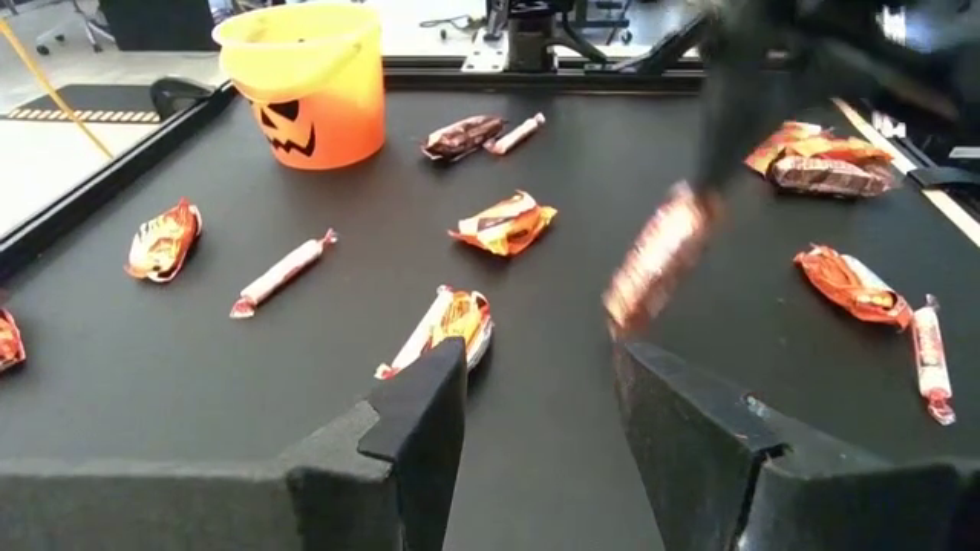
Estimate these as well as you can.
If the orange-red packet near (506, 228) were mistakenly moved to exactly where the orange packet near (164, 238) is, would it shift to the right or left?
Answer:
Left.
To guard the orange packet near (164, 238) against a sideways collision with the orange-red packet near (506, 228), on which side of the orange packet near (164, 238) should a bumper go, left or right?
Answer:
Right.
